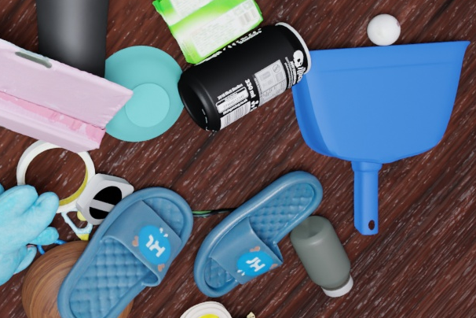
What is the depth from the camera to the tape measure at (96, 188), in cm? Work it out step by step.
Edges: (82, 219), (124, 179)
True size across the line of sight ~ 7.2 cm
Apparent size = sqrt((124 - 82)**2 + (219 - 179)**2) = 58 px
Focal length ~ 720 px
Depth = focal length * true size / apparent size = 720 * 7.2 / 58 = 89.4 cm
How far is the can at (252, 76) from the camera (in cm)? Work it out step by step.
Edges: (186, 109), (303, 39)
True size across the line of sight ~ 16.1 cm
Apparent size = sqrt((303 - 186)**2 + (109 - 39)**2) = 136 px
Depth = focal length * true size / apparent size = 720 * 16.1 / 136 = 85.2 cm
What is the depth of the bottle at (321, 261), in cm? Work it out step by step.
Edges: (304, 219), (343, 294)
True size across the line of sight ~ 11.5 cm
Apparent size = sqrt((343 - 304)**2 + (294 - 219)**2) = 85 px
Depth = focal length * true size / apparent size = 720 * 11.5 / 85 = 97.4 cm
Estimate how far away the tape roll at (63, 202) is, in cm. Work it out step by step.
Edges: (23, 152), (84, 189)
True size across the line of sight ~ 8.7 cm
Apparent size = sqrt((84 - 23)**2 + (189 - 152)**2) = 71 px
Depth = focal length * true size / apparent size = 720 * 8.7 / 71 = 88.2 cm
